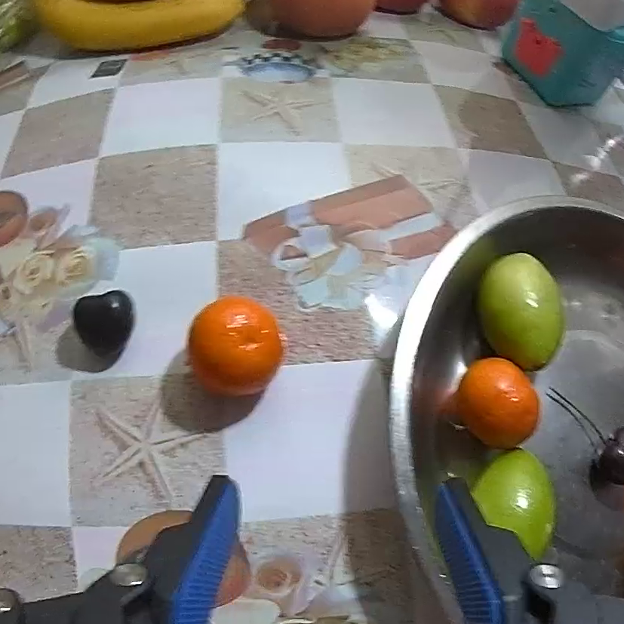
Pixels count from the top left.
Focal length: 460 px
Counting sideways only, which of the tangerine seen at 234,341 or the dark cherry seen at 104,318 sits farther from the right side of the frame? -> the dark cherry
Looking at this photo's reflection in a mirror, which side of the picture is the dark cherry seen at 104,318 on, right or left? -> right
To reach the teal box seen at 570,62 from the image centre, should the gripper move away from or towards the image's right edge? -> towards
